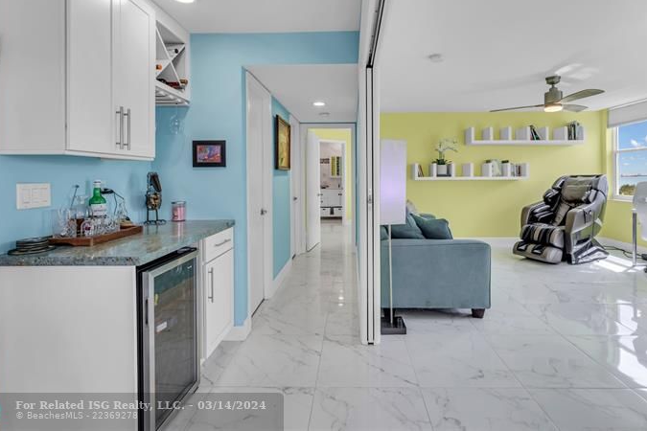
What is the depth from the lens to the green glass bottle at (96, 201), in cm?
186.0
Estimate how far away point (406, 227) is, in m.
3.033
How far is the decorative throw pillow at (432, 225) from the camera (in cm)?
307.0
